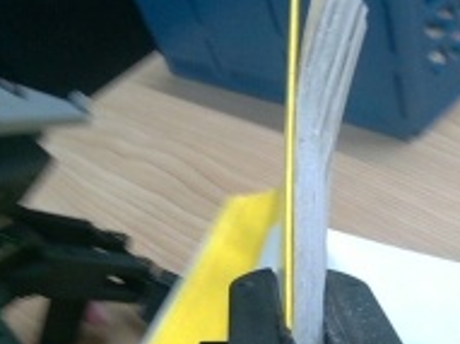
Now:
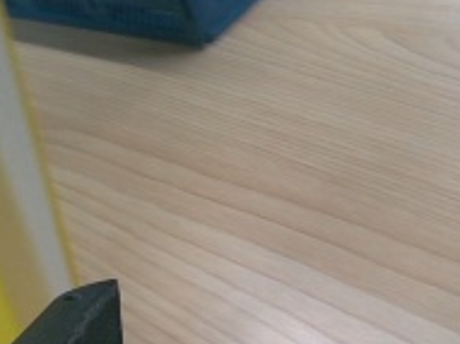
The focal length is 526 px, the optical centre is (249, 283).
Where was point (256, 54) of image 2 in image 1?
out of view
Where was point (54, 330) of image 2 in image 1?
on the gripper
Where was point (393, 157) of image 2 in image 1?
out of view
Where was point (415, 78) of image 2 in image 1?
out of view
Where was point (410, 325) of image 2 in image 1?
out of view
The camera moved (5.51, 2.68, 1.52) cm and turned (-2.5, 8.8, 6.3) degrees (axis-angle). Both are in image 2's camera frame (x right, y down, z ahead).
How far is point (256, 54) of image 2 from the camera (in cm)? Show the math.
Same point in image 1: out of view, so can't triangulate
Depth ≈ 25.2 cm
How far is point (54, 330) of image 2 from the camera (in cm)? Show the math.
Same point in image 1: it moves with the camera, so can't triangulate
Depth ≈ 7.5 cm
